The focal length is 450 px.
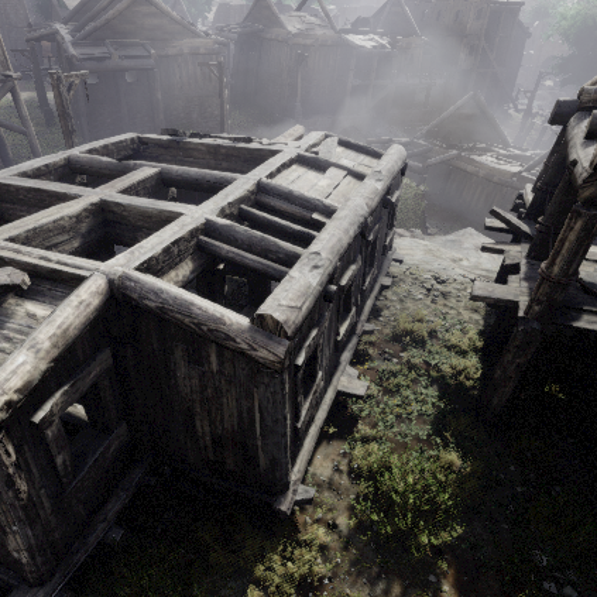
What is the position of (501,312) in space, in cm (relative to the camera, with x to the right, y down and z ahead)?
(437, 38, 1019)

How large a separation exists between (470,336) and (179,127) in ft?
91.3

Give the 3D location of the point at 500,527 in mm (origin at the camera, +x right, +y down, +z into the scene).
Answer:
(3108, 3566, 6855)

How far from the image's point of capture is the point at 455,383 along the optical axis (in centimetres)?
982

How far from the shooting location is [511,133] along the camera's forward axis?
4999 centimetres

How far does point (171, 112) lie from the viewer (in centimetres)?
3191

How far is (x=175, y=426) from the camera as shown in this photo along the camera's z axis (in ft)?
21.0

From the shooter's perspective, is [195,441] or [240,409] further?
[195,441]

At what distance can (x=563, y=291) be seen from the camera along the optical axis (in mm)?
7181

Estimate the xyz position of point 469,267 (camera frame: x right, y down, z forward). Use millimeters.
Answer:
(5426, -887, 15189)

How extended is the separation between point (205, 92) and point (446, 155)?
54.6 feet

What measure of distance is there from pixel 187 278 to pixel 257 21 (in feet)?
141

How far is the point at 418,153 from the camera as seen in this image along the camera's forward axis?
106 feet

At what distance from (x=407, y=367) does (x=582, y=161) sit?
16.1 ft

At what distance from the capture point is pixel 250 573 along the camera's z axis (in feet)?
19.4

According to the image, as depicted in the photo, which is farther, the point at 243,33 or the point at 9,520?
the point at 243,33

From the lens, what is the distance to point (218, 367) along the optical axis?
5683 millimetres

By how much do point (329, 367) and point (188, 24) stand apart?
1165 inches

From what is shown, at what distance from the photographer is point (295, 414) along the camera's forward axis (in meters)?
6.42

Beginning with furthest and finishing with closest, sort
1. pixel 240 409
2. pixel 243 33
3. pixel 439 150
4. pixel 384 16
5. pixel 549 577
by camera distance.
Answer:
pixel 384 16
pixel 243 33
pixel 439 150
pixel 549 577
pixel 240 409

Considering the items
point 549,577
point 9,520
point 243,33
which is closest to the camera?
point 9,520

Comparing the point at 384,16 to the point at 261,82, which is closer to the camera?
the point at 261,82

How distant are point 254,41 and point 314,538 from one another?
4560 centimetres
